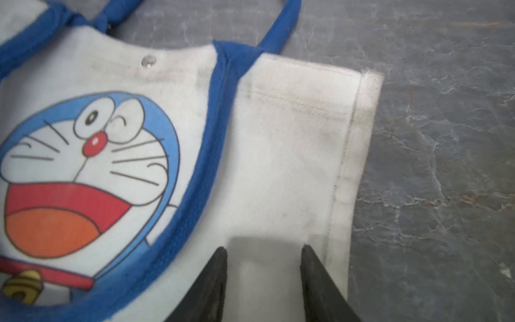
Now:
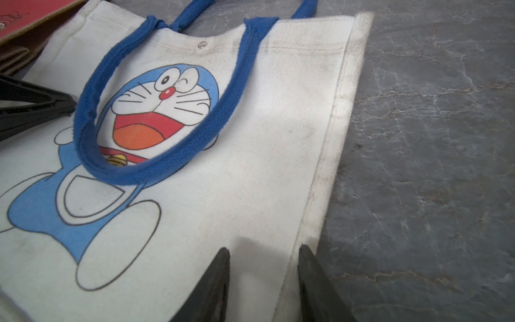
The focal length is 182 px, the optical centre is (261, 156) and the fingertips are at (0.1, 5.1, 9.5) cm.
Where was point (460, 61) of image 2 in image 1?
[432, 153]
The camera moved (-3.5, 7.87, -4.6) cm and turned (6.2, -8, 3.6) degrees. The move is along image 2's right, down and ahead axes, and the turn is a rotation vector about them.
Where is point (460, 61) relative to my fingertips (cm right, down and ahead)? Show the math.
In image 1: (432, 153)
Lens distortion: small
With the camera's turn undone = (432, 153) rotated by (-6.2, 8, -3.6) degrees = (488, 160)
Parallax in y = 160 - 61 = 99 px
Pixels from centre = 160 - 156 = 4 px
Depth = (focal length · move down - pixels from centre · move ahead) / parallax = (182 · 7.87 - 4 · (-4.6)) / 99 = (1432.34 - (-18.4)) / 99 = 1450.74 / 99 = 14.7 cm
Right of the camera ≈ 16.2 cm
Down from the camera ≈ -7.2 cm
From the fingertips = (right, down, depth) - fingertips = (16.2, -7.2, 14.7) - (0.1, 5.1, 9.5) = (16.1, -12.3, 5.2) cm
Is that point where the fingertips would close? no
